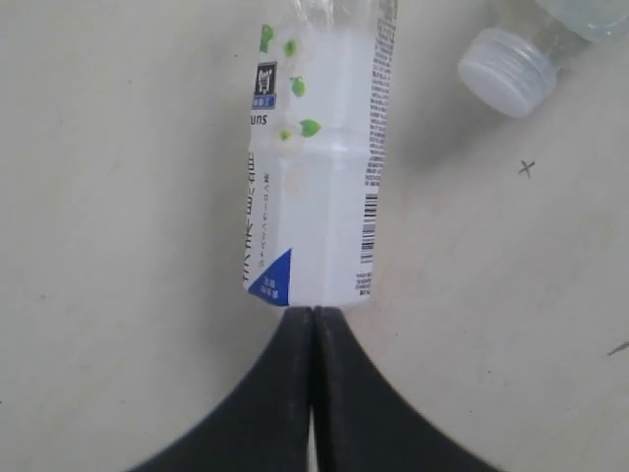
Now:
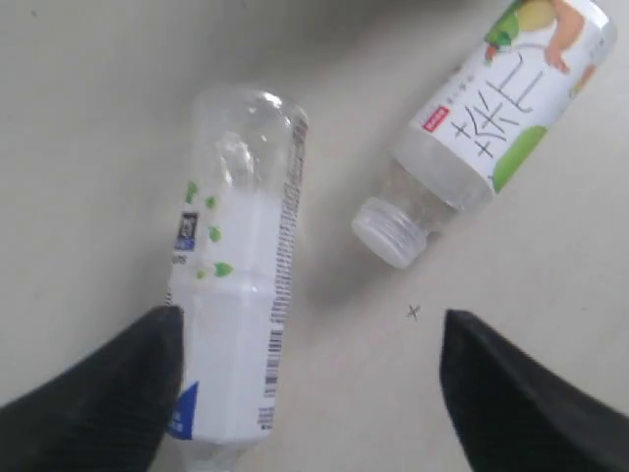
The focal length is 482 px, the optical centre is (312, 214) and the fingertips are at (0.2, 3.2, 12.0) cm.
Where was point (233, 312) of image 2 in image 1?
[323, 175]
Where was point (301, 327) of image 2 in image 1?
[395, 190]
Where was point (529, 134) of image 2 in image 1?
out of view
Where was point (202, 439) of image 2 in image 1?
[300, 304]
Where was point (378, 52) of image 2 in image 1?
out of view
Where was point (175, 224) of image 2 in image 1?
[251, 81]
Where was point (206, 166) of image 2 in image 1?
[282, 6]
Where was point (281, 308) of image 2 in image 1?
[376, 169]
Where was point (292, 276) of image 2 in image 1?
[386, 134]
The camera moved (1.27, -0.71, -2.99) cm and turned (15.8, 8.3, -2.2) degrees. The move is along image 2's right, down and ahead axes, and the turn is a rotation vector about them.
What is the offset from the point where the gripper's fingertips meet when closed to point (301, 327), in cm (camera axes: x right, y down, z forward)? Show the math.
In image 1: (395, 190)
Lens distortion: small
Corrected for the turn = (395, 190) rotated by (-15.8, -8.3, 2.2) degrees = (323, 326)
Disparity in x = 323 − 301 = 22 px
Pixels from centre = 323 − 312 = 11 px
Depth = (focal length × move right − pixels from centre × move ahead) / disparity = (482 × 1.27 − 11 × (-2.99)) / 22 = (612.14 − (-32.89)) / 22 = 645.03 / 22 = 29.3 cm
Right of the camera = (x − centre x) × depth / focal length = (301 − 312) × 29.3 / 482 = -0.7 cm
Down from the camera = (y − centre y) × depth / focal length = (327 − 214) × 29.3 / 482 = 6.9 cm
From the fingertips = (right, down, depth) − fingertips = (-0.7, 6.9, 29.3) − (0.2, 3.2, 12.0) = (-0.9, 3.7, 17.3) cm
Would closing now pinch that exact spot? no
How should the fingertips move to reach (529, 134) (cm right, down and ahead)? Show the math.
In image 1: out of view, so can't triangulate
Estimated depth ≈ 25.5 cm
Right of the camera ≈ 11.3 cm
Down from the camera ≈ -4.2 cm
From the fingertips = (right, down, depth) − fingertips = (11.3, -4.2, 25.5) − (0.2, 3.2, 12.0) = (11.1, -7.4, 13.5) cm
Would closing now pinch that exact spot? no
